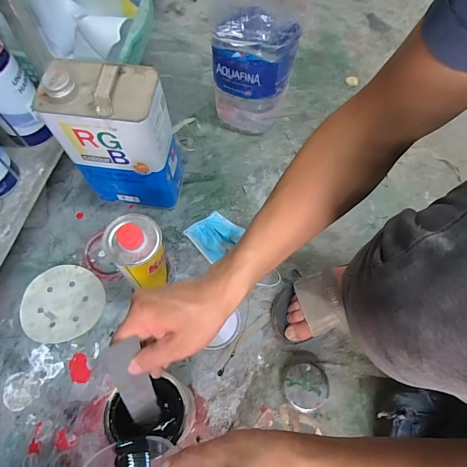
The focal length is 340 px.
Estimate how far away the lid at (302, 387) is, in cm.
58.3
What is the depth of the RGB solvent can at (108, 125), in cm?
61.0
